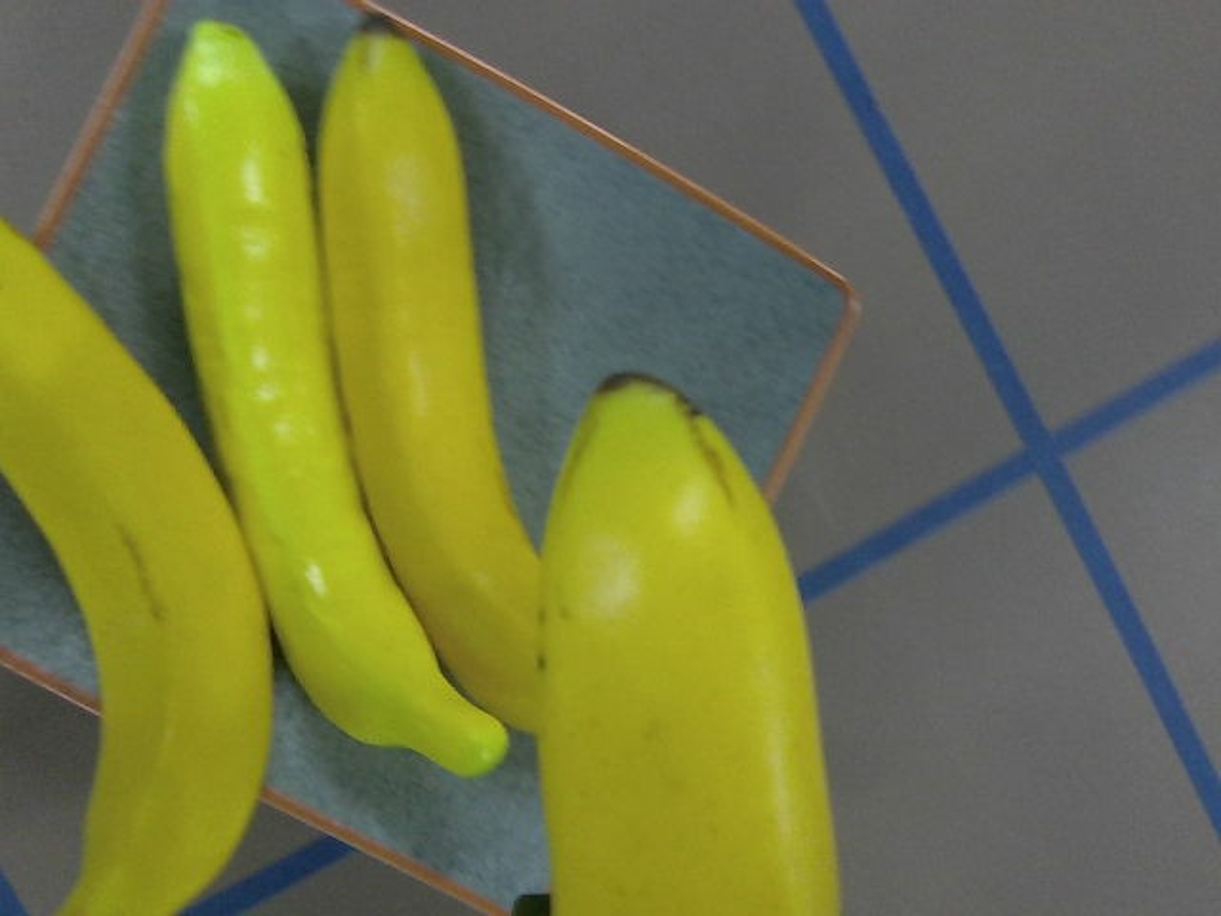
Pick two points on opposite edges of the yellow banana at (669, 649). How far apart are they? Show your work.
True size ≈ 3.7 cm
Edge pixels: (547, 660), (805, 638)
Apparent size = √((805 − 547)² + (660 − 638)²) = 259 px
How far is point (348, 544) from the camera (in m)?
0.213
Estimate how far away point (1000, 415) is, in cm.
28.3
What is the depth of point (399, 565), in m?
0.221
